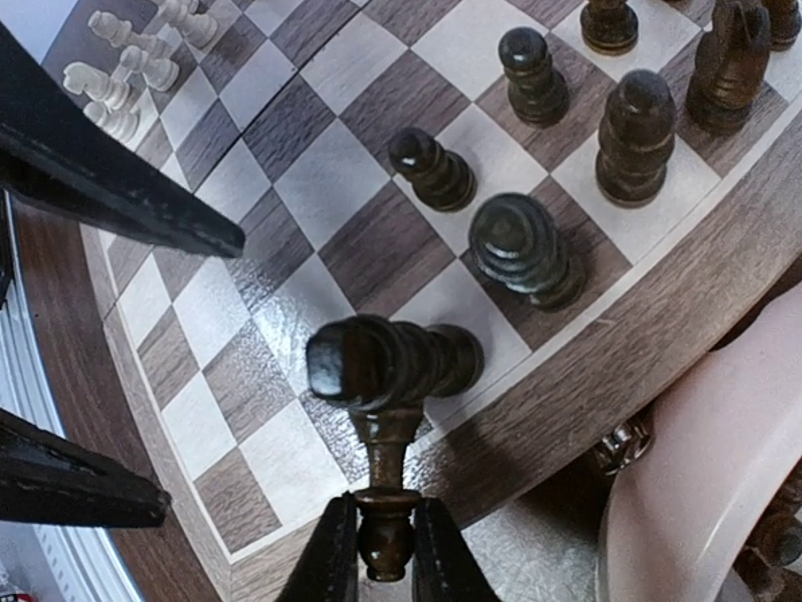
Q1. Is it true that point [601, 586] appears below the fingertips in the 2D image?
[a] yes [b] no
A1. a

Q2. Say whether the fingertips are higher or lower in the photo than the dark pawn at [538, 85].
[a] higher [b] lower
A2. b

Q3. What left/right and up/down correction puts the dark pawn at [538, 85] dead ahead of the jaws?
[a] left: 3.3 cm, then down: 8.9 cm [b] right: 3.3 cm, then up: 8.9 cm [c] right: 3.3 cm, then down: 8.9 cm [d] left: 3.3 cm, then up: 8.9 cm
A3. b

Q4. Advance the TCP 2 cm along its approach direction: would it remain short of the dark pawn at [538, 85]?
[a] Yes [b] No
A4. a

